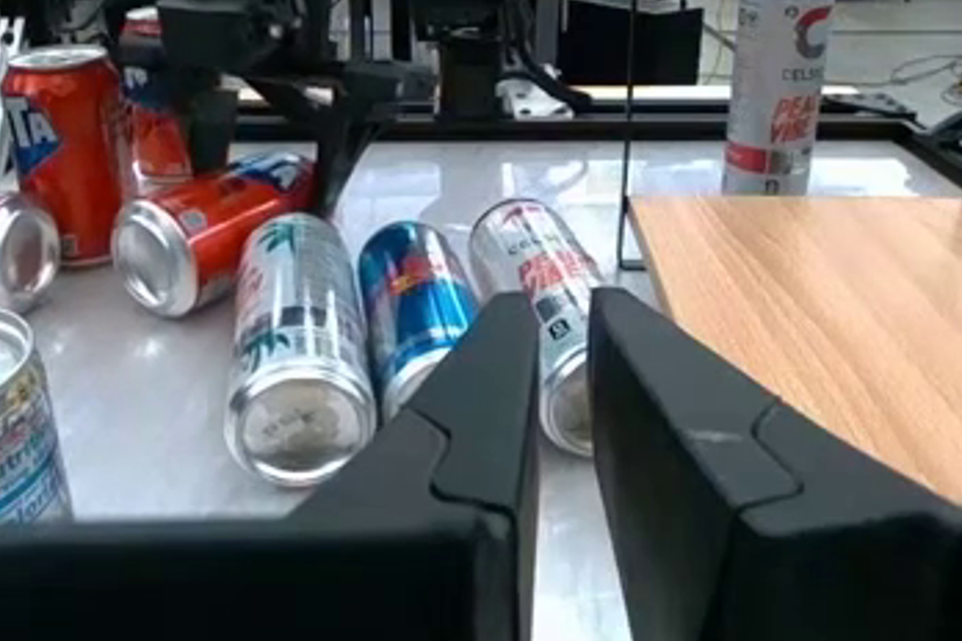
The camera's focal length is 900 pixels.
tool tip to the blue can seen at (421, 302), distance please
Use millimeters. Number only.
282
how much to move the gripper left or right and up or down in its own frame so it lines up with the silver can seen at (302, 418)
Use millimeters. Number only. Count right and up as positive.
-72, -143
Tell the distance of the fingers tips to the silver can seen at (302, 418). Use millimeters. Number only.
247
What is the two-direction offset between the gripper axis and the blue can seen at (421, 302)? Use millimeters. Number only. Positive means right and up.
-29, -126
